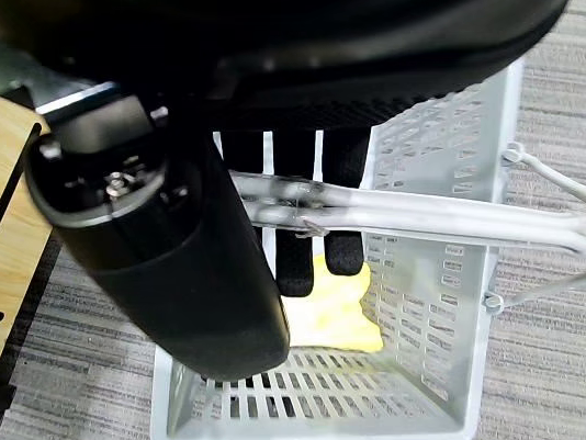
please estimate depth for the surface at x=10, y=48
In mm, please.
Somewhere near 44 millimetres.
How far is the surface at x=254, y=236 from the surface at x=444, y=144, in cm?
Approximately 29.4 centimetres.
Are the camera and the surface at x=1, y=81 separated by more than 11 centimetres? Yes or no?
No.
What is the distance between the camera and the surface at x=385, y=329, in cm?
Somewhere near 40.8 centimetres.
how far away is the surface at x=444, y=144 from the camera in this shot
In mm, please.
Estimated at 322 millimetres.
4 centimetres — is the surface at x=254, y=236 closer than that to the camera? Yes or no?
No.
